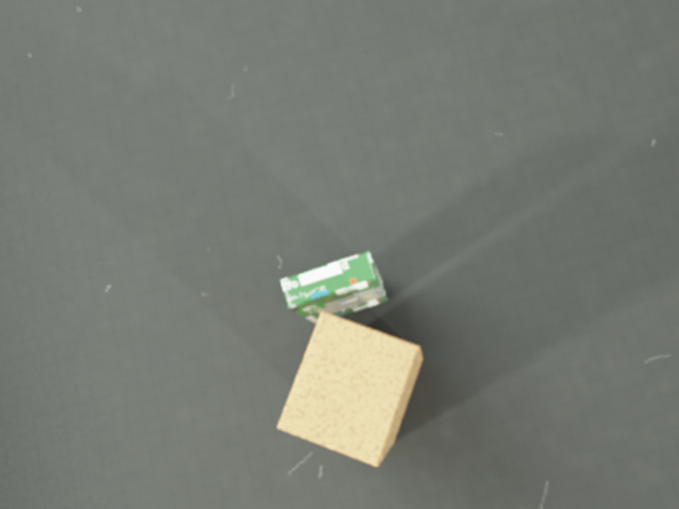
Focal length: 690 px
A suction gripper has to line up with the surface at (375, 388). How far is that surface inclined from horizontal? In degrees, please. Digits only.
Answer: 0
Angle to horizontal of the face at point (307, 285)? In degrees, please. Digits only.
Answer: 0
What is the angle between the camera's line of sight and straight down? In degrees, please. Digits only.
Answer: 13
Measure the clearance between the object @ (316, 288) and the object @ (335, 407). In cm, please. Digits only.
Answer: 1.2
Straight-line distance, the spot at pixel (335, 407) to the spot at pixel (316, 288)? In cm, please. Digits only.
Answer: 6.5
